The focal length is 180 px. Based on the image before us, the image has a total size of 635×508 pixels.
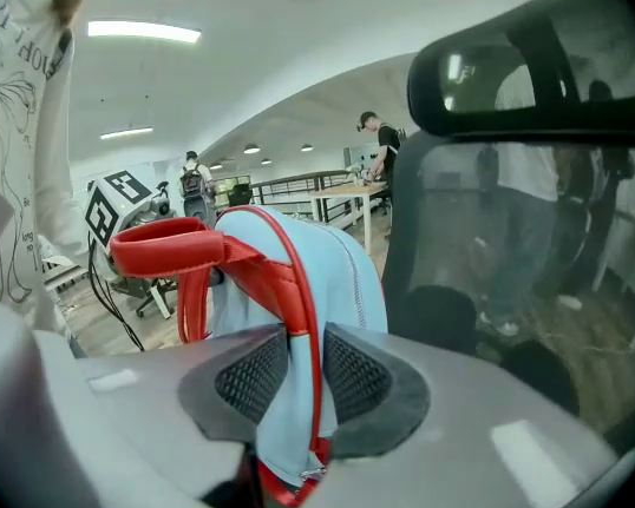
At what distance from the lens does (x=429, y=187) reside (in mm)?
241

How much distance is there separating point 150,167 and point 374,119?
18.691ft

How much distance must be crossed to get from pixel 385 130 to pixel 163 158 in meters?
5.91

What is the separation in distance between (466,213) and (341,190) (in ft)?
6.86

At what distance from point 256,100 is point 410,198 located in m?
3.33

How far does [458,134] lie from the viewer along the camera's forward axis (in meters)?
0.18

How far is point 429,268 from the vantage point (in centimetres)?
25.0

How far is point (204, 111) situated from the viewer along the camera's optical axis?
117.28 inches

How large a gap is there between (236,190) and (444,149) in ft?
9.92

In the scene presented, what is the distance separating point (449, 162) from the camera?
0.663ft

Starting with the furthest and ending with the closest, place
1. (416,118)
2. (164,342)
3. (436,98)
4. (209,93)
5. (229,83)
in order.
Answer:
(209,93) > (229,83) > (164,342) > (416,118) > (436,98)

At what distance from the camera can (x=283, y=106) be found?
7.261ft

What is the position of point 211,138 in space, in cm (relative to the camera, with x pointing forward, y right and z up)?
(325.7, -247.2, 269.2)

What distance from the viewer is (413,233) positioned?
0.28 m

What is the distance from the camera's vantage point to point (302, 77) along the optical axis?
1.71 meters

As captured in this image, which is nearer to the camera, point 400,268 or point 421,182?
point 421,182

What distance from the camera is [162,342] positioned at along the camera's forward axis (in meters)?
1.05

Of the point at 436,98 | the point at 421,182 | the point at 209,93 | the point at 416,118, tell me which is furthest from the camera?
the point at 209,93

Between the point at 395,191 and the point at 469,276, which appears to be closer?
the point at 469,276

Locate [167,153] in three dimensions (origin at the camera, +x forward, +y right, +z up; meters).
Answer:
(3.760, -4.472, 2.914)

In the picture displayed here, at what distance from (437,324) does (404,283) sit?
0.289ft

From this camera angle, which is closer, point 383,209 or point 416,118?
point 416,118

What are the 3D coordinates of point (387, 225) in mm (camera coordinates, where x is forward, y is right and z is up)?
(3017, 1242, 484)
